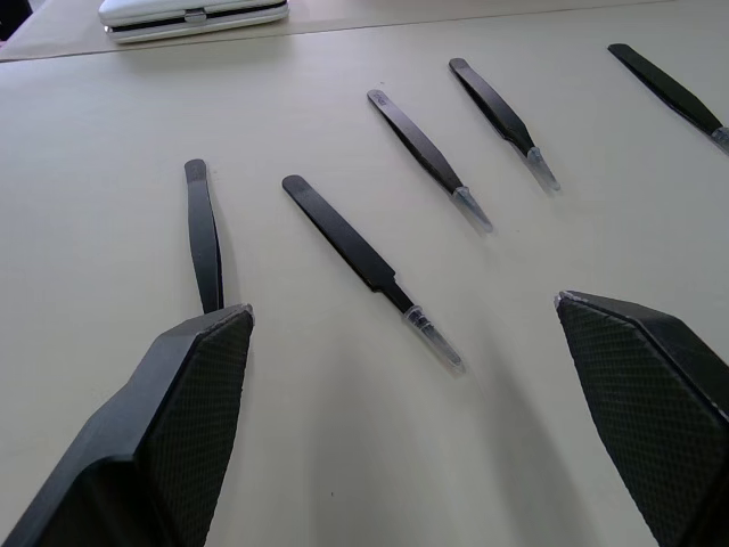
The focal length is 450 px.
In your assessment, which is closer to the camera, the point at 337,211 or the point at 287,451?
the point at 287,451

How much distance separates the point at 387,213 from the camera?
6.62 inches

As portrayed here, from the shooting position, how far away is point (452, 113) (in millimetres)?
212

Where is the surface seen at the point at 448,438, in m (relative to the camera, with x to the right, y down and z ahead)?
(0.022, 0.042, 0.114)

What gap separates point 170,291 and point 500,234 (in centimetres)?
11.5

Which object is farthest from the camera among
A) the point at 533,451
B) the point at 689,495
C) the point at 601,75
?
the point at 601,75

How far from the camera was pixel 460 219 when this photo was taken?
0.166 metres

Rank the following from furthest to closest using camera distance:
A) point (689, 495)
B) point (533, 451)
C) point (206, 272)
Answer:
1. point (206, 272)
2. point (533, 451)
3. point (689, 495)

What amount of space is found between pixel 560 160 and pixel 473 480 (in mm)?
138

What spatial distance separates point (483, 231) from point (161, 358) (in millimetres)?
122

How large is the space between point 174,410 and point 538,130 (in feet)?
0.634

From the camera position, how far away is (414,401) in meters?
0.121

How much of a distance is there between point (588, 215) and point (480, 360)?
78mm

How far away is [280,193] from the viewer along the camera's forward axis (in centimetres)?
17.8

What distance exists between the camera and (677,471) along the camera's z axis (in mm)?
63

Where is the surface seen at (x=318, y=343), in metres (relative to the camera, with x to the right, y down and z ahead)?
(-0.014, 0.021, 0.133)

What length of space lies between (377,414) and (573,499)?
50mm

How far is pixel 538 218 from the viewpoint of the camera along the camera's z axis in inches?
6.50

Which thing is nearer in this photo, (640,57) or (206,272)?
(206,272)

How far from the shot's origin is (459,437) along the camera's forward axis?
4.51 inches

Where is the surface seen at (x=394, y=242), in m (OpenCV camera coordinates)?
(0.011, -0.011, 0.159)

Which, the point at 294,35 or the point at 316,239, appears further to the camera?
the point at 294,35

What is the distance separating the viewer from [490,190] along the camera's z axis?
17.5 centimetres
